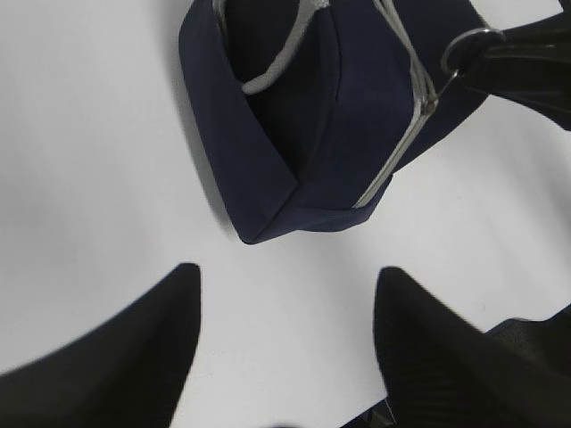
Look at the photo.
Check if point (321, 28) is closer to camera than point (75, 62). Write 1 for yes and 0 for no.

1

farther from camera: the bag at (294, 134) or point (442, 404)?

Of the bag at (294, 134) and point (442, 404), the more remote from the camera is the bag at (294, 134).

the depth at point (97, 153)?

The camera sees point (97, 153) at a depth of 16.0 in.

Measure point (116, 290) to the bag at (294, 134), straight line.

The distance separating point (116, 290) and the bag at (294, 134) is roughly 8.4 in.

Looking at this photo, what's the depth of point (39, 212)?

From where the picture was taken, point (39, 212) is about 14.9 in away.

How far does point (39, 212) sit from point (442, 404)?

The segment joining point (442, 404) and point (39, 212) has a length of 15.1 in.

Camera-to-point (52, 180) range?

The camera sees point (52, 180) at a depth of 15.3 in.

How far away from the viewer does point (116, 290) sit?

Point (116, 290) is at a depth of 14.9 in.

